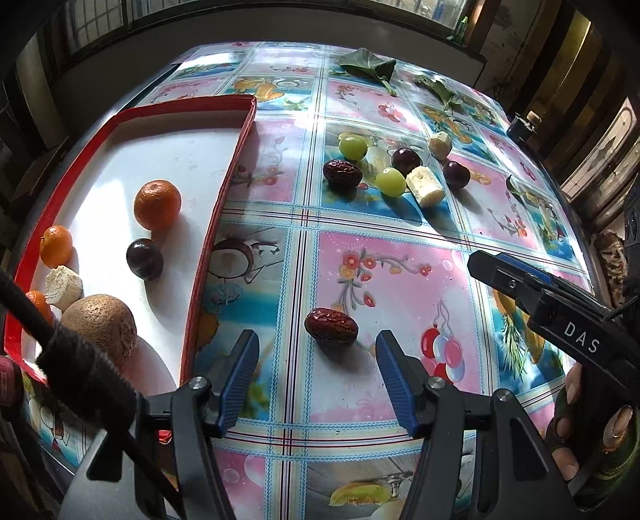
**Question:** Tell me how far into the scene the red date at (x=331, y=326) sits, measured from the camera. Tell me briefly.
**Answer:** Estimated at 4.9 inches.

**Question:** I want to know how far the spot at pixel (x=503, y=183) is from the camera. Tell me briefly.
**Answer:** Roughly 10.0 inches from the viewpoint.

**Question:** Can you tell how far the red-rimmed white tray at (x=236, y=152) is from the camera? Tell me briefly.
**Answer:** About 6.3 inches.

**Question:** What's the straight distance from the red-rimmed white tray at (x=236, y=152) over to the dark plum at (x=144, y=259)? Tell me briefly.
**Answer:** About 3.9 inches apart.

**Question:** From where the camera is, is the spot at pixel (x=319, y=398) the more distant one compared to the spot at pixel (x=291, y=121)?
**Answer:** no

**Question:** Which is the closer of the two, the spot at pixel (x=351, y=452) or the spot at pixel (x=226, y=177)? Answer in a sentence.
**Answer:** The spot at pixel (x=351, y=452) sits closer.

